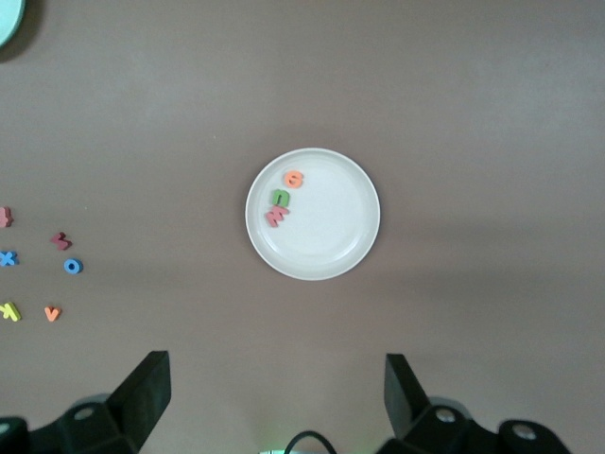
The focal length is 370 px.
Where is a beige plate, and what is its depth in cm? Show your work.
Pixel: (326, 241)
Opposite edges: (245, 214), (380, 214)
Size in the image = 380 - 245 = 135 px
Physical size ≈ 20.0 cm
Distance from the camera = focal length · physical size / size in the image = 370 · 20.0 / 135 = 54.8 cm
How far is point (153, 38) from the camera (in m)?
0.513
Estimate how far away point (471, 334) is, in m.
0.603
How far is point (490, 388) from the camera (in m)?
0.626
